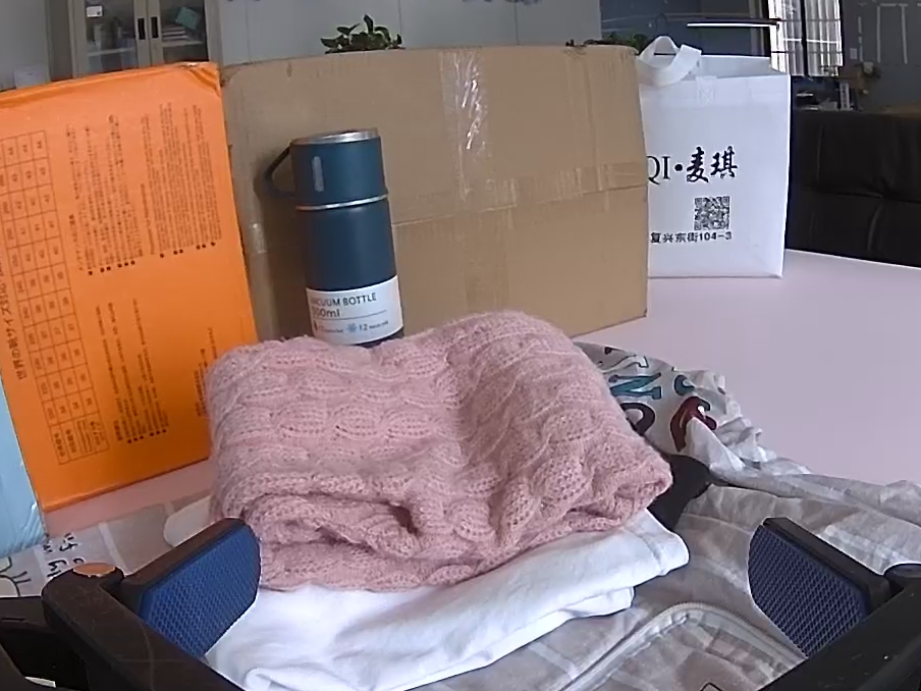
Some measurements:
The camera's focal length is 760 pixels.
- For the quickest grab of the white bag at pixel (714, 113), should the gripper parked at the right or left edge of the picture be used?
= right
- After spinning the image half a turn, is the white bag at pixel (714, 113) on the right-hand side?
= no
